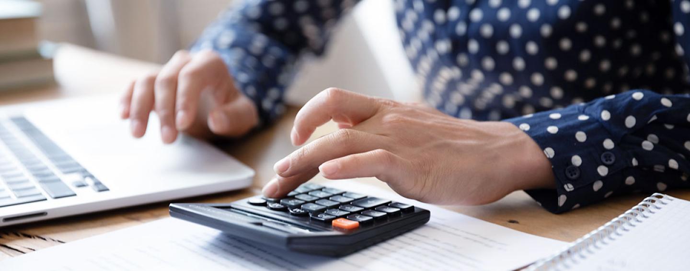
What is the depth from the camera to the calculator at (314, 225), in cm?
44.5
